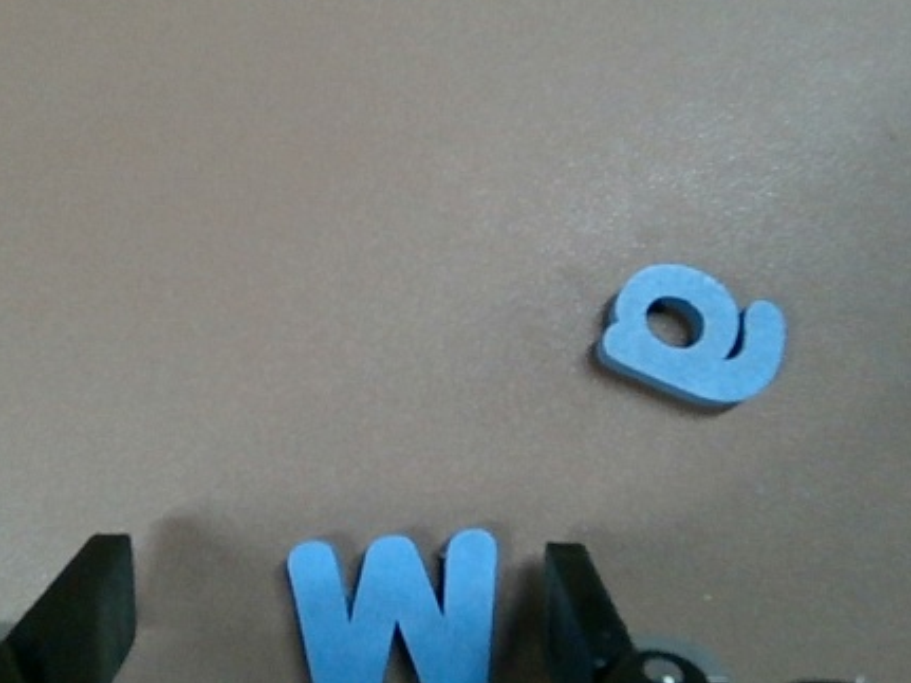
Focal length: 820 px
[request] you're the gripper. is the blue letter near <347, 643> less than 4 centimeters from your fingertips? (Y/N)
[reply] Y
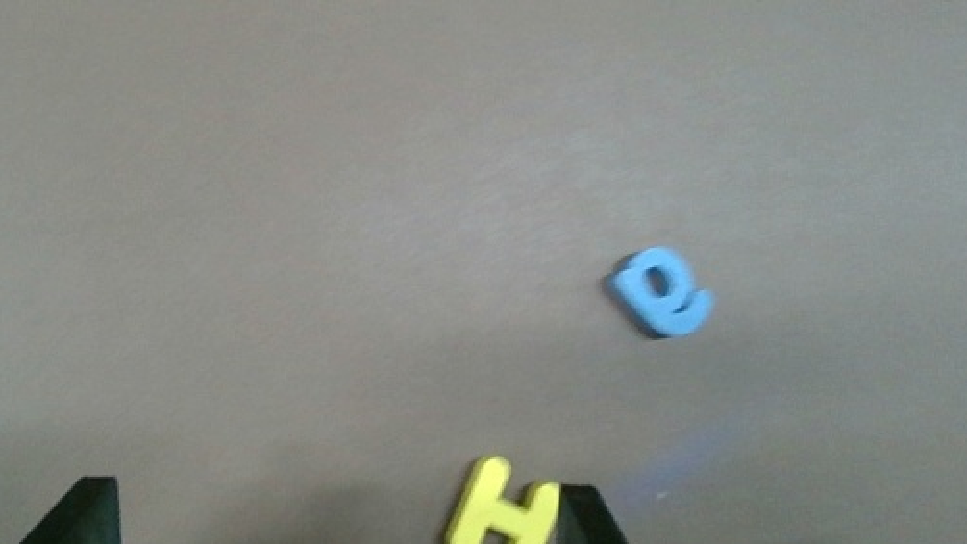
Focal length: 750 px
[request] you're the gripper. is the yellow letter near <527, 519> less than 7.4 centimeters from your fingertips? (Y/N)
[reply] N
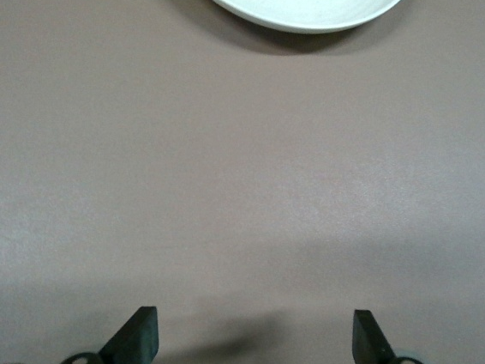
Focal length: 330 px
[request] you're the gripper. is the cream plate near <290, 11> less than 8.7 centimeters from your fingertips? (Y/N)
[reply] N
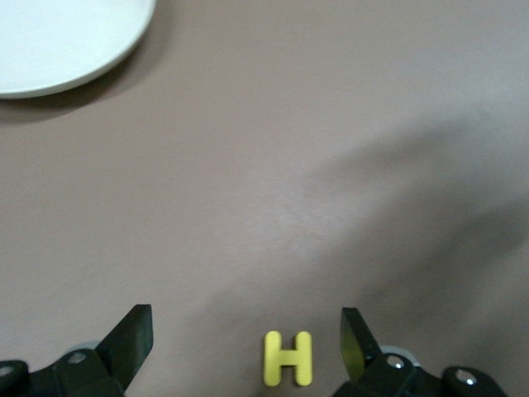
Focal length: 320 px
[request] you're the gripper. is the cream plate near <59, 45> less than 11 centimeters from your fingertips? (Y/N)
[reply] N
